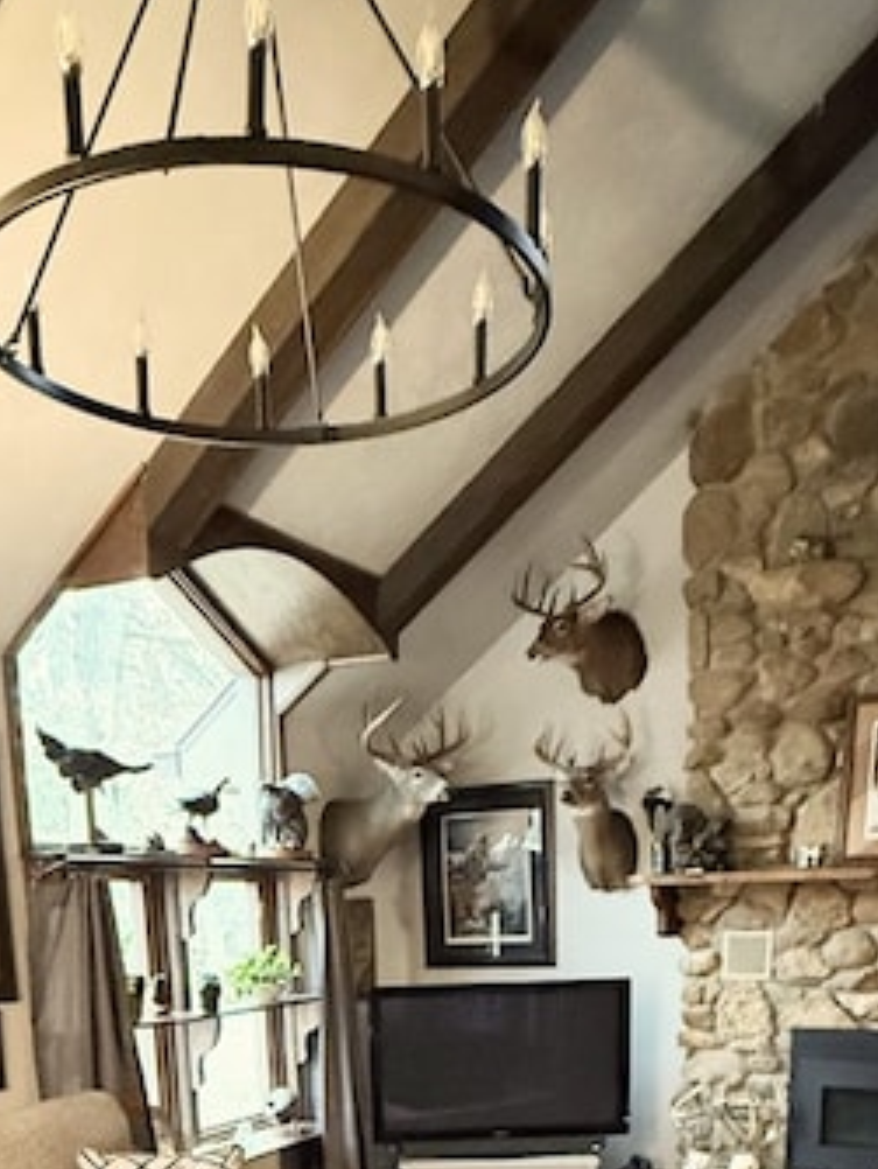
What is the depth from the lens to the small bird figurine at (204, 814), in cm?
483.6
